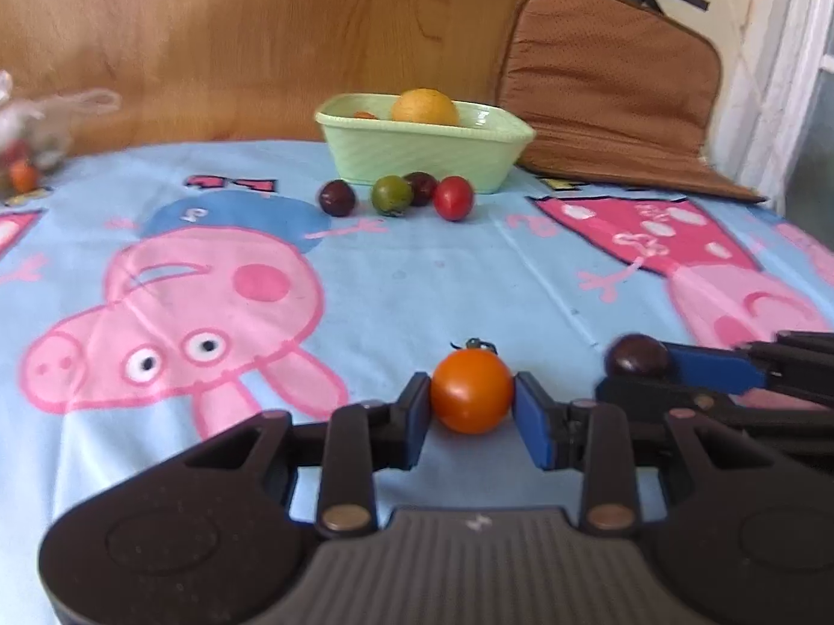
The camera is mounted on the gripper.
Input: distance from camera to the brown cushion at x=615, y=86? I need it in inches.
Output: 20.8 inches
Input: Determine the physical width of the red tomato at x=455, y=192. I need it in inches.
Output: 1.0 inches
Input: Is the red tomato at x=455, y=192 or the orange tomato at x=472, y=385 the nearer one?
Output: The orange tomato
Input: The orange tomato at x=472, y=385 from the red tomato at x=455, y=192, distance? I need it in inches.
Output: 6.7 inches
